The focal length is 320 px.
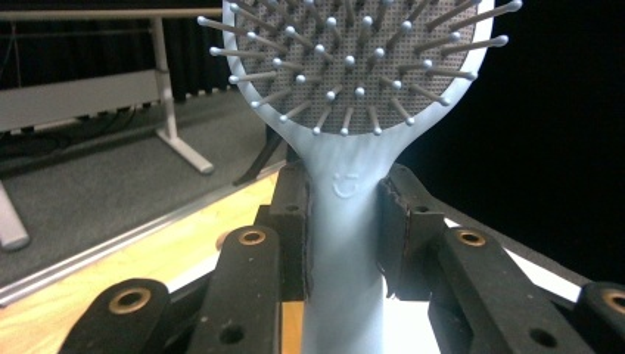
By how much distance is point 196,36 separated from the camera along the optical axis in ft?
6.88

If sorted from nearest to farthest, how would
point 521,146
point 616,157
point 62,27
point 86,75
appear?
point 616,157
point 521,146
point 62,27
point 86,75

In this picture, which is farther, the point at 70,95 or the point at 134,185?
the point at 134,185

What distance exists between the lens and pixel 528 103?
0.50 meters

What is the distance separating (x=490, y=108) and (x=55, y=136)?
2030 mm

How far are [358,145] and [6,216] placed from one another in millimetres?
1596

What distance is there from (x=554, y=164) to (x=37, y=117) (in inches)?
65.34

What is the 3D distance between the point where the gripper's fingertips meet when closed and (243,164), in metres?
1.65

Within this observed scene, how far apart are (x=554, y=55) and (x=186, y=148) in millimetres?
1594

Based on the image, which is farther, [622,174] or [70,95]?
[70,95]

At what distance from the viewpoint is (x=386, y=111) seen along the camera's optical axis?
83 mm

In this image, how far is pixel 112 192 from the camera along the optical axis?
1414 mm

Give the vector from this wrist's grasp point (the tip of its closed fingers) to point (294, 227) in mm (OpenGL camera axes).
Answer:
(-14, -5, 38)

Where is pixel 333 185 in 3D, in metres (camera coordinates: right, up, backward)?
(0.006, -0.002, -0.088)

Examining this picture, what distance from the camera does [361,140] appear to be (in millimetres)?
85

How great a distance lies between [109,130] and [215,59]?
34.55 inches

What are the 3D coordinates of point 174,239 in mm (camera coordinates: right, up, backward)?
(-183, -83, -423)

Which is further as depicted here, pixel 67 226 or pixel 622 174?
pixel 67 226

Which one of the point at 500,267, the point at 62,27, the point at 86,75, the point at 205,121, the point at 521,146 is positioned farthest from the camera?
the point at 205,121

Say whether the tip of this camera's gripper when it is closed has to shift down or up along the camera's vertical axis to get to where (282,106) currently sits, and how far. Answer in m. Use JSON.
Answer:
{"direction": "up", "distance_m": 0.027}

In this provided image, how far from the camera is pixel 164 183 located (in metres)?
1.51

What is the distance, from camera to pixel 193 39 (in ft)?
6.85

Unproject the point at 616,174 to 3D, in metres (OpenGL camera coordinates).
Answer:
(0.433, 0.004, -0.452)

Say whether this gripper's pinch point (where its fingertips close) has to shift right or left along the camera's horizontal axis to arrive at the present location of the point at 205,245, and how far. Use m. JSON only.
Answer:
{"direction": "left", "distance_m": 0.150}

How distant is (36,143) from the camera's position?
5.326 ft

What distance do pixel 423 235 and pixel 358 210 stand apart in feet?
0.07

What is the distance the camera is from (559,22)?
1.463 feet
